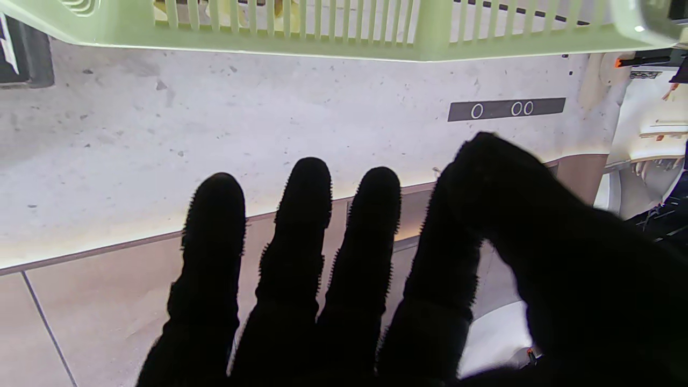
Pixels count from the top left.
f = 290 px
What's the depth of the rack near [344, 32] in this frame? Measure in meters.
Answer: The range from the camera to the rack near [344, 32] is 0.387 meters.
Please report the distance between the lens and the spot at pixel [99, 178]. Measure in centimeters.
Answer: The spot at pixel [99, 178] has a depth from the camera of 34.9 centimeters.
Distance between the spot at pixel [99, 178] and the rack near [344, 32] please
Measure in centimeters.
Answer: The rack near [344, 32] lies at a distance from the spot at pixel [99, 178] of about 35.5 centimeters.
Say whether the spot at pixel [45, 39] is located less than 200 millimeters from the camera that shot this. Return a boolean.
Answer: False
